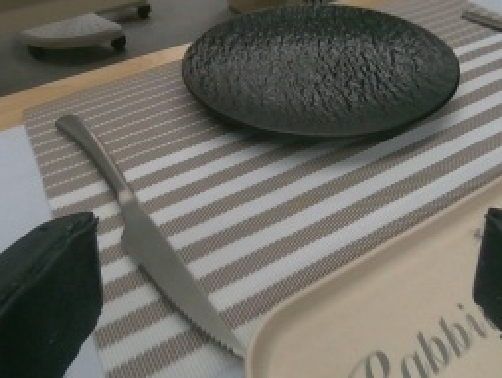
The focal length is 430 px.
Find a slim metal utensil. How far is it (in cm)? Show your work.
Position in the image: (145, 244)
Endpoints: (129, 252), (159, 231)
Apparent span = √((159 − 129)² + (252 − 231)²) = 37 px
Physical span ≈ 2.0 cm
Distance = focal length × physical span / apparent span = 430 × 2.0 / 37 = 23.2 cm
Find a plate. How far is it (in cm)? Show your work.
Position in the image: (323, 70)
Endpoints: (182, 70), (457, 70)
Apparent span = 457 − 182 = 275 px
Physical span ≈ 20.0 cm
Distance = focal length × physical span / apparent span = 430 × 20.0 / 275 = 31.3 cm
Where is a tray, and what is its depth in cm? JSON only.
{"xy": [370, 369], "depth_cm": 17.7}
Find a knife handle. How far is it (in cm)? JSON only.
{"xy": [70, 123], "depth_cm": 31.2}
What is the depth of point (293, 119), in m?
0.283
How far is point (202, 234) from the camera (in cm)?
23.6
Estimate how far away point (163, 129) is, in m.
0.309
